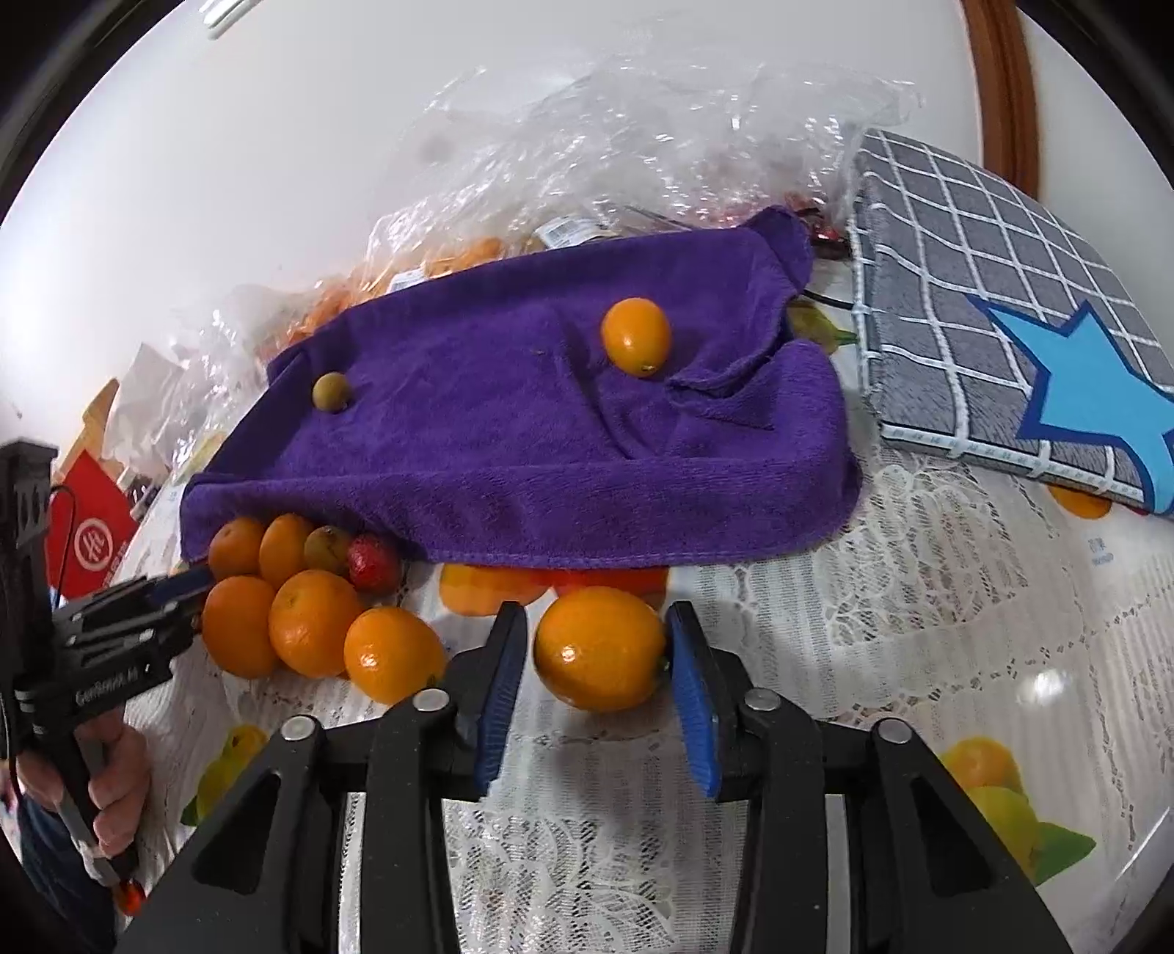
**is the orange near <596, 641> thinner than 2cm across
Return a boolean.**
False

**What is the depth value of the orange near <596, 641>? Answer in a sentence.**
It's roughly 10.3cm from the lens.

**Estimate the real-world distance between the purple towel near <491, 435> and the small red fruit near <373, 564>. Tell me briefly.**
Looks like 8.1cm.

